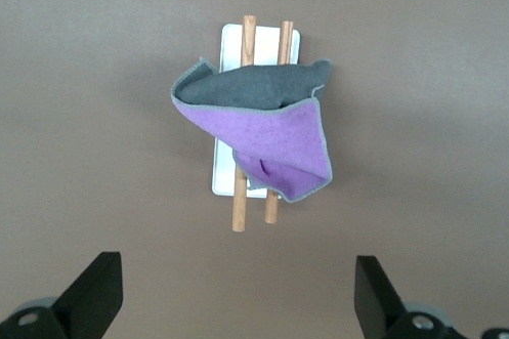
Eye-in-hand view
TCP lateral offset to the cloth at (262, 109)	0.3 inches right.
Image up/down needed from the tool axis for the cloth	Up.
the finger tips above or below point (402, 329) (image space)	Above.
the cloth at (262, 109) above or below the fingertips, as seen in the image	Above.
